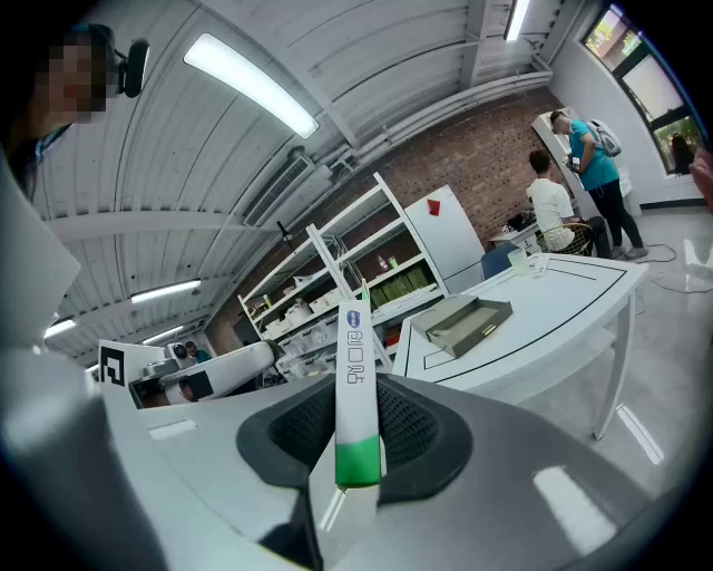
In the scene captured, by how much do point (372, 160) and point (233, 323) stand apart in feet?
16.594

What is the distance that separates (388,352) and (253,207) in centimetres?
260.6

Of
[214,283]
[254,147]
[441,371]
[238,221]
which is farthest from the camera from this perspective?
[214,283]

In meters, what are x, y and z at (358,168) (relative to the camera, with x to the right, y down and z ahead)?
(0.024, -1.762, 2.152)

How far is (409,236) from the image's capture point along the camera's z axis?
2.189m

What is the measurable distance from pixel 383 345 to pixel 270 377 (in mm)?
2542

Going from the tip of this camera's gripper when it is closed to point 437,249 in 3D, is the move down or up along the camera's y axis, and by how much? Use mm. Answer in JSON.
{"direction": "up", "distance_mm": 462}

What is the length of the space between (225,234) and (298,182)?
1524 millimetres

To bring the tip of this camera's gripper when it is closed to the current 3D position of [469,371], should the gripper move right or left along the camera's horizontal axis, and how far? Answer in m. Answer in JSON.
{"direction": "right", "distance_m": 0.270}

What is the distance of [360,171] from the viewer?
7.286 feet

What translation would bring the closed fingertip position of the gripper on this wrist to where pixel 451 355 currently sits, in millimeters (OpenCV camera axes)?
(269, 128, 303)

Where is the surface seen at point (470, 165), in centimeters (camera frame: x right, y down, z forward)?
(152.9, -165.9, 169.3)

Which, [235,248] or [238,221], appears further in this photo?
[235,248]

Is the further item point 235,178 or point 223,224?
point 223,224

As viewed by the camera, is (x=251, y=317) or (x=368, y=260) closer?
(x=368, y=260)

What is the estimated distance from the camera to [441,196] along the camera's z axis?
4.794 ft

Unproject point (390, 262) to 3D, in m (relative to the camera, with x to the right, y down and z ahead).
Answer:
(0.379, -0.298, 1.837)

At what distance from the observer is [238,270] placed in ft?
11.645

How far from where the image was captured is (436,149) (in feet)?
5.906

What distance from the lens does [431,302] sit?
6.854ft

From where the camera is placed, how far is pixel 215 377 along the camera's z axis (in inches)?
4.13

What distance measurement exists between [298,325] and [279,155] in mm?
2155

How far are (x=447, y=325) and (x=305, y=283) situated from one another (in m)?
1.923

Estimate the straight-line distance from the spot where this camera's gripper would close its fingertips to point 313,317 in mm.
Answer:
2252

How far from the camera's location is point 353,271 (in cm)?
246.2

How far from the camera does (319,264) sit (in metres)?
2.761

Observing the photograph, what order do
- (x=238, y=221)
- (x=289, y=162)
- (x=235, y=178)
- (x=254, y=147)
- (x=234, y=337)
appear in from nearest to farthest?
(x=254, y=147)
(x=235, y=178)
(x=289, y=162)
(x=238, y=221)
(x=234, y=337)
